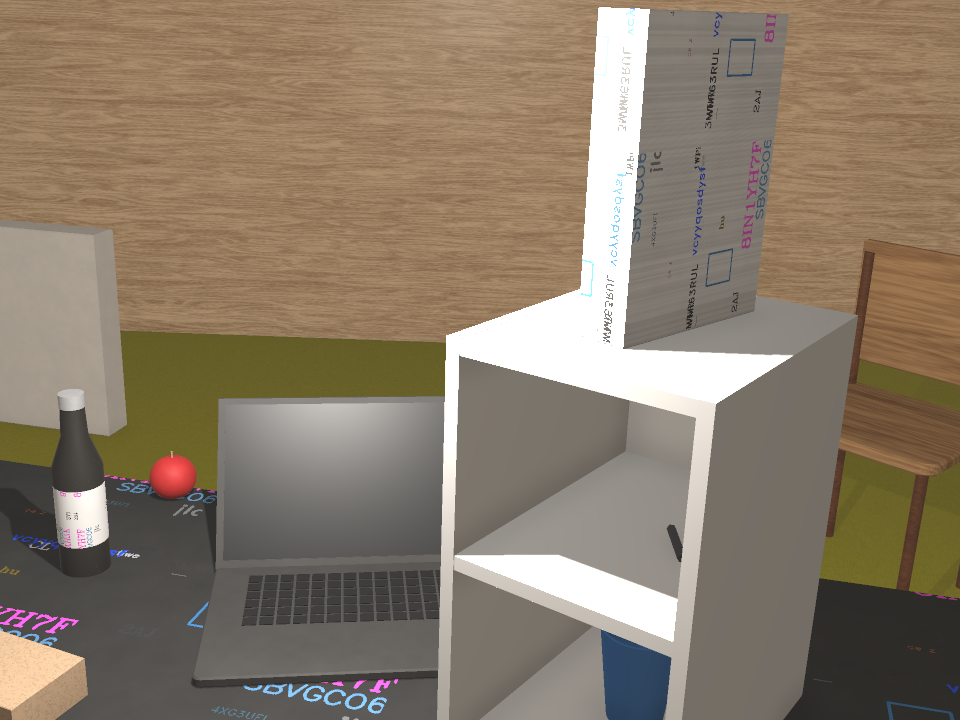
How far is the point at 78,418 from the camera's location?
1.288 m

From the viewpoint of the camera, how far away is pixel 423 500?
1389 mm

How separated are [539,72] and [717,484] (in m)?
3.731

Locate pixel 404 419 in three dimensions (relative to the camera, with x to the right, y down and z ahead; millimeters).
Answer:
(-98, 77, 1408)

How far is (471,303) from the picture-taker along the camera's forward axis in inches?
182.47

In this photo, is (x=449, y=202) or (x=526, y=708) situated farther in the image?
(x=449, y=202)

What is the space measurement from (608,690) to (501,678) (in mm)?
108

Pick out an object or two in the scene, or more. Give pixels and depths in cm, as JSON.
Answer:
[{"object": "laptop", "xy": [325, 541], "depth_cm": 136.4}, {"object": "bottle", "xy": [79, 493], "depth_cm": 130.0}]

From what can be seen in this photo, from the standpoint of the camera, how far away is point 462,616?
1004mm

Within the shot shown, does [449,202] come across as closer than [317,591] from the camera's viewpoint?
No

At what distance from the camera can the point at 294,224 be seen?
4.541 metres

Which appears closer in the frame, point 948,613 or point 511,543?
point 511,543

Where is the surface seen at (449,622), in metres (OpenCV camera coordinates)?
(-0.028, 0.241, 0.993)

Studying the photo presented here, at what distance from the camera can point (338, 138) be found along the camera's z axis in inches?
174.27

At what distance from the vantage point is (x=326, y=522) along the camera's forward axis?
4.492ft

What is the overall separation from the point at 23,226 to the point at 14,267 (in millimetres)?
135

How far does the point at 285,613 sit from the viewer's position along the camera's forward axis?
124.7 cm

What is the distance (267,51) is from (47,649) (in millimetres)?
3584
